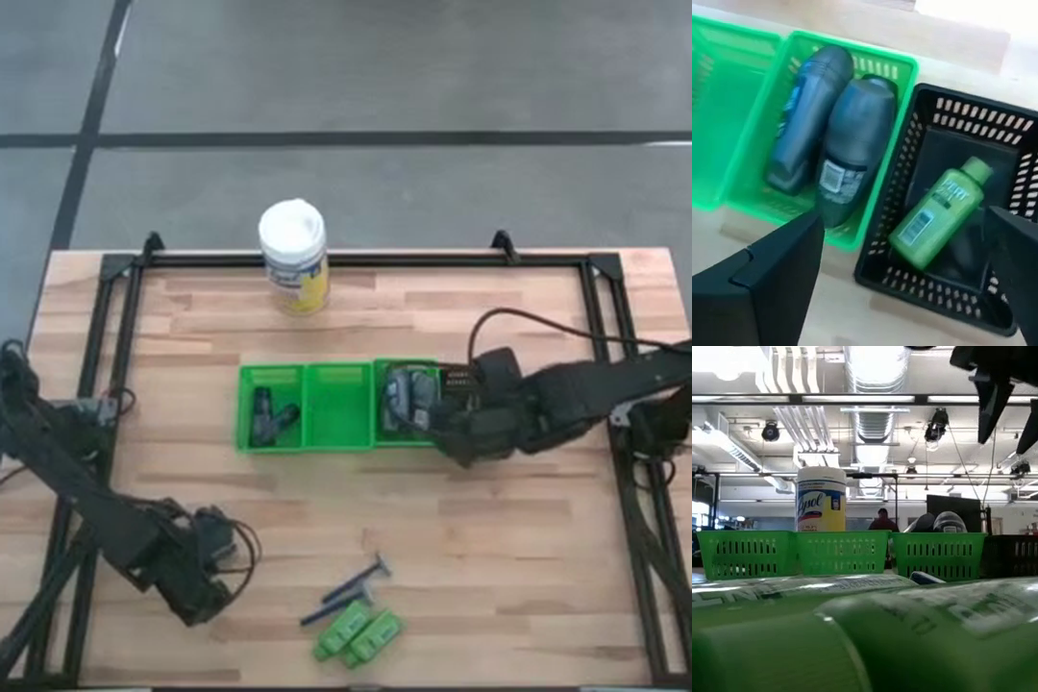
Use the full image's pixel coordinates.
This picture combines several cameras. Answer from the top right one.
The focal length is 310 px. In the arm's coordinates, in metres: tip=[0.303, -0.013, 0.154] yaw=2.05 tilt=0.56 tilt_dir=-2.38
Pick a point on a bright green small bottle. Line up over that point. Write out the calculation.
Bright green small bottle: at (939, 213)
Spot straight below the gripper: (924, 226)
Gap right in the picture: about 0.012 m
Gap up in the picture: about 0.010 m
Picture right, in the arm's axes = (cos(yaw), sin(yaw)) = (cos(2.05), sin(2.05)) = (-0.461, 0.887)
Picture up, in the arm's axes = (-sin(yaw), cos(yaw)) = (-0.887, -0.461)
Move = gap right * picture right + gap up * picture up = 0.012 * (-0.461, 0.887) + 0.010 * (-0.887, -0.461) = (-0.014, 0.006) m
Goal = tip + move = (0.303, -0.013) + (-0.014, 0.006) = (0.289, -0.007) m
Length of the move = sqrt((-0.014)^2 + 0.006^2) = 0.015 m
Lined up before the move (within 0.02 m)? 0.015 < 0.02, so yes
